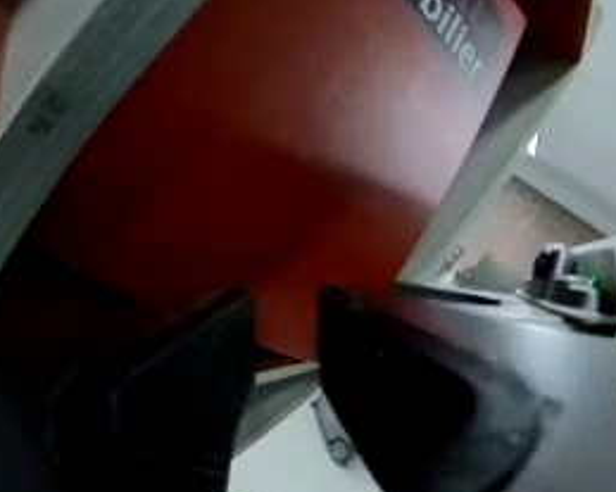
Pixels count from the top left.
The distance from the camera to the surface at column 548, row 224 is fourteen feet.
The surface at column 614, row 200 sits twelve feet from the camera.
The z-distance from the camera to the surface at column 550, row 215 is fifteen feet.
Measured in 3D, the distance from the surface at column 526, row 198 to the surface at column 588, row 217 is three feet.
